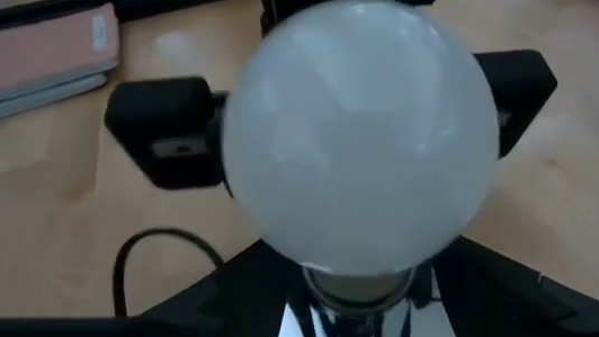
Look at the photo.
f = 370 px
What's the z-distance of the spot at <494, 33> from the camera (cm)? 33.8
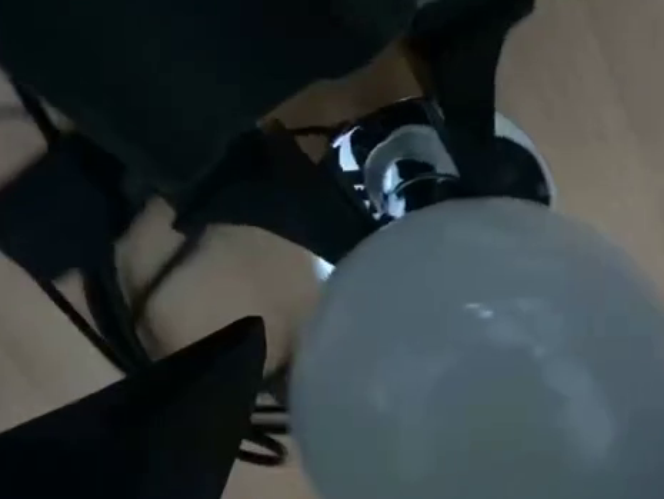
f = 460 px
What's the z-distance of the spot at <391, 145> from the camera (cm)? 16.6
